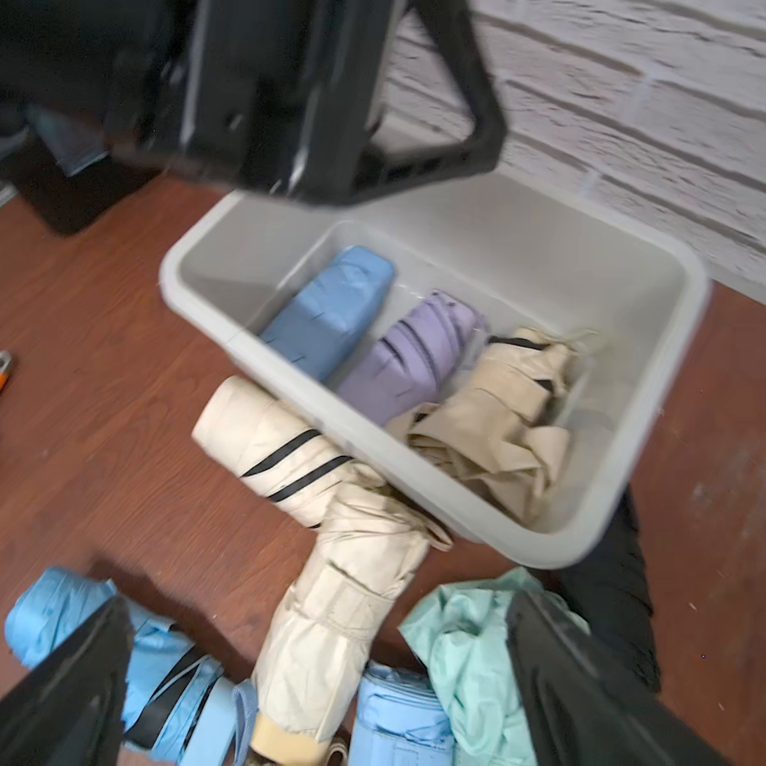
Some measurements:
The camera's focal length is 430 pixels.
(1) does the tan umbrella @ (x=346, y=597) fall within 0.28 metres of gripper tips
Yes or no?
Solution: yes
